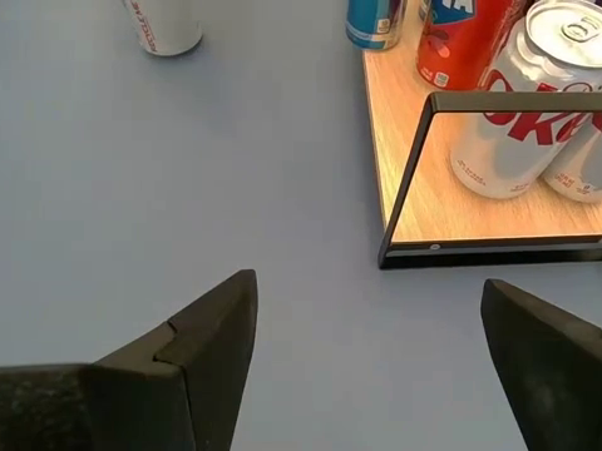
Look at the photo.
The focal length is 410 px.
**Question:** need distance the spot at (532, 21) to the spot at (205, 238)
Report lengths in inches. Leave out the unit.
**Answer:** 10.4

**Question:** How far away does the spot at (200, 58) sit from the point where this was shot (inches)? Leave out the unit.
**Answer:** 17.1

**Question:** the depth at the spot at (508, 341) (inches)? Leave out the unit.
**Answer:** 3.4

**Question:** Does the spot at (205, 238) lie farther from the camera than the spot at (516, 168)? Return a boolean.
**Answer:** True

